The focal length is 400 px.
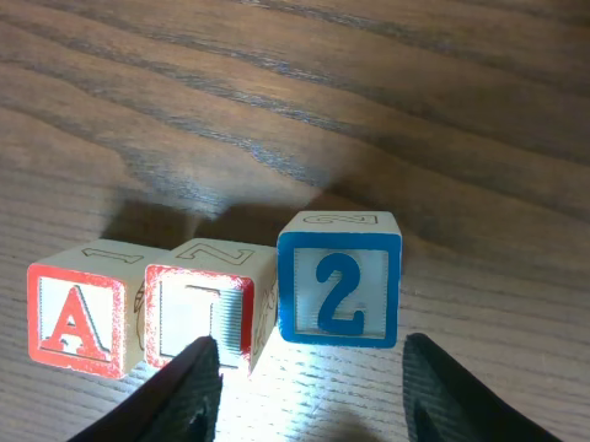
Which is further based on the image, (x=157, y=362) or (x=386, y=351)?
(x=386, y=351)

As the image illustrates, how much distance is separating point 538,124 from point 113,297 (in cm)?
12.6

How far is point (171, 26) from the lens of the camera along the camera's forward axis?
122 millimetres

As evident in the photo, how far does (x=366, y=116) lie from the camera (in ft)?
0.383

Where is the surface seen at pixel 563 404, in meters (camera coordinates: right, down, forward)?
(0.085, 0.058, 0.123)

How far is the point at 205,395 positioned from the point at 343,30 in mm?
102

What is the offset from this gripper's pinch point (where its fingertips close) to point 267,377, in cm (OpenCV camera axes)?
(-1.2, 2.0, 4.4)

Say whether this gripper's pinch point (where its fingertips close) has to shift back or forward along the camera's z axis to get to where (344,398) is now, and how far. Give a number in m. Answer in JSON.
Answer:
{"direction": "forward", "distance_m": 0.040}

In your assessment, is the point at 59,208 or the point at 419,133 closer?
the point at 419,133

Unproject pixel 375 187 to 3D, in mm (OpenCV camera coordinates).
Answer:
(24, -10, 120)

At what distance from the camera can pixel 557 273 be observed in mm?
116

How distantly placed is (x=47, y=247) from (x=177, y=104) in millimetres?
71

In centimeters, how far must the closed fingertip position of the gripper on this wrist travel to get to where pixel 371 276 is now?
2.6

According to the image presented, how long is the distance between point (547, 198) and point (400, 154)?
44 millimetres

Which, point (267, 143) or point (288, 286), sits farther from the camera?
point (267, 143)

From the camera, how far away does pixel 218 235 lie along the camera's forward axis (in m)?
0.131

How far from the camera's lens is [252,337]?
10.3 cm

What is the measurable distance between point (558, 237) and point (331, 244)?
0.233ft

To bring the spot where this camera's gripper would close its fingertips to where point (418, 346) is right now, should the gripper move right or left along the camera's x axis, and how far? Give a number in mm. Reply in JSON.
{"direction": "right", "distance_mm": 24}

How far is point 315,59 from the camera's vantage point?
0.382ft

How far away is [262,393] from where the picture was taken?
140 millimetres

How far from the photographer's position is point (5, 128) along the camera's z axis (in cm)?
13.7

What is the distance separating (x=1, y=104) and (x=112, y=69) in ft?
0.141

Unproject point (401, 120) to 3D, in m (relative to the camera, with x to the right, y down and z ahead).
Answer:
(0.031, -0.029, 0.115)

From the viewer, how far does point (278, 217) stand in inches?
5.00
